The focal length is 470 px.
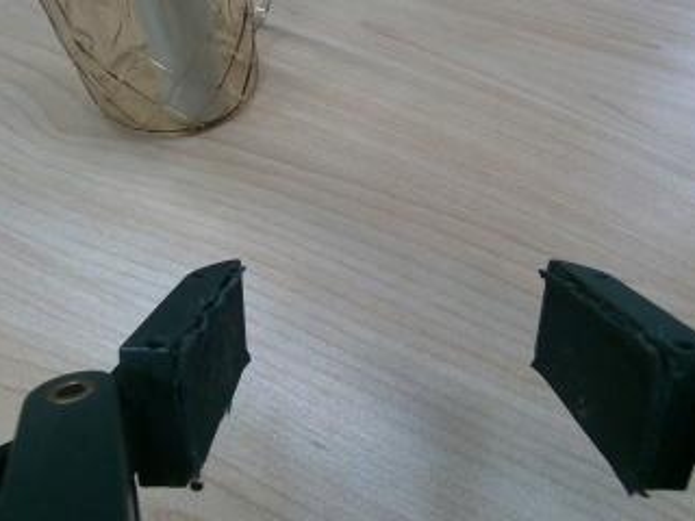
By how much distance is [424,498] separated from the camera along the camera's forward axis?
12.4 centimetres

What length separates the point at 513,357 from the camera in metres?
0.15

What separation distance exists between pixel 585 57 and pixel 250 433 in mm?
230

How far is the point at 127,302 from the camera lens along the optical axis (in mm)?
152

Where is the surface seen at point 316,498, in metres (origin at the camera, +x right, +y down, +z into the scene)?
(-0.008, 0.062, 0.123)

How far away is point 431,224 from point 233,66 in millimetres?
98

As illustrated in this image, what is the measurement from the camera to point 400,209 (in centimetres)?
17.6

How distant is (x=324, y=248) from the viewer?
0.17 m

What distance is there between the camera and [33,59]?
0.22 metres

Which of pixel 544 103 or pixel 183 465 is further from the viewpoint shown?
pixel 544 103

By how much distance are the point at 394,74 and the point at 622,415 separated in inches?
7.23

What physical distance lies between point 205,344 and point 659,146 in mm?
207

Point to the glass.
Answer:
(161, 66)

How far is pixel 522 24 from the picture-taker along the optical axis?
24.5 centimetres

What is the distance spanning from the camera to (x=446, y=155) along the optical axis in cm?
19.2

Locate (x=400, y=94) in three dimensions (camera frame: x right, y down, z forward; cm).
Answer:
(2.4, -7.5, 21.1)

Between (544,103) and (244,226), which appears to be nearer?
(244,226)
